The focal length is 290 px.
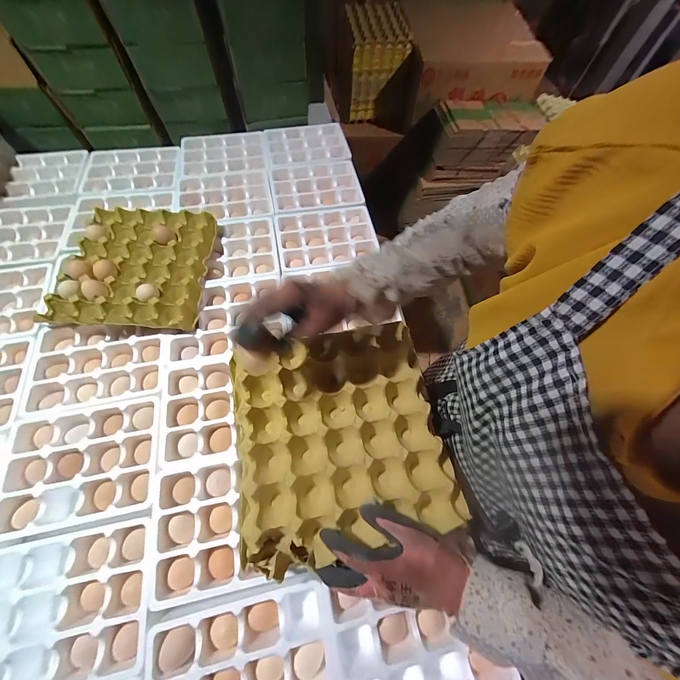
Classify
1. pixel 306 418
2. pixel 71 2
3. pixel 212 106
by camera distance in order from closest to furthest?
pixel 306 418
pixel 71 2
pixel 212 106

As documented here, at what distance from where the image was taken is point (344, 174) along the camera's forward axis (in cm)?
84.2

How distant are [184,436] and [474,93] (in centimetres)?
215.0

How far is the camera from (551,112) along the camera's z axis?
162.0 cm

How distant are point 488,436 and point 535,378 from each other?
8.6 centimetres

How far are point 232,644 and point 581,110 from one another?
71.6 cm

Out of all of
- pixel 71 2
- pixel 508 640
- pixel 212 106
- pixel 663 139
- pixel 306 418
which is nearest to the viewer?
pixel 663 139

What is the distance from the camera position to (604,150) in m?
0.186

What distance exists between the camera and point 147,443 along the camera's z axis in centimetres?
53.0

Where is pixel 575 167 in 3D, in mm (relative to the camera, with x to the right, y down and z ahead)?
(165, -121, 202)

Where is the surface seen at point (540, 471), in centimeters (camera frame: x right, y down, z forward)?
(15.8, 10.3, 22.6)

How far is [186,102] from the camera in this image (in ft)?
2.992

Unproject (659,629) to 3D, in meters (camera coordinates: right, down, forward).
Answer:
(0.190, 0.173, 0.171)

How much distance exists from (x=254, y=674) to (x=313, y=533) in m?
0.237

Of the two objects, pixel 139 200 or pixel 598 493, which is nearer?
pixel 598 493

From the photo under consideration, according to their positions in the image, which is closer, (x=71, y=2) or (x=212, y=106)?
(x=71, y=2)

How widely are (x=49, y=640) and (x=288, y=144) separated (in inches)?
46.30

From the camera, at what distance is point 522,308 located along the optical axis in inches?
9.13

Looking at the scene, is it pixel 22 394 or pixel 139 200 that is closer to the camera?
pixel 22 394

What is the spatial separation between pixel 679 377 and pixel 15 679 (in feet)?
2.560

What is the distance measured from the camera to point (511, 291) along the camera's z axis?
244 mm

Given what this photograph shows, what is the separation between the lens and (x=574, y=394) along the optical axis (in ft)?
0.645

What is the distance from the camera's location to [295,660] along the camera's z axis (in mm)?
402
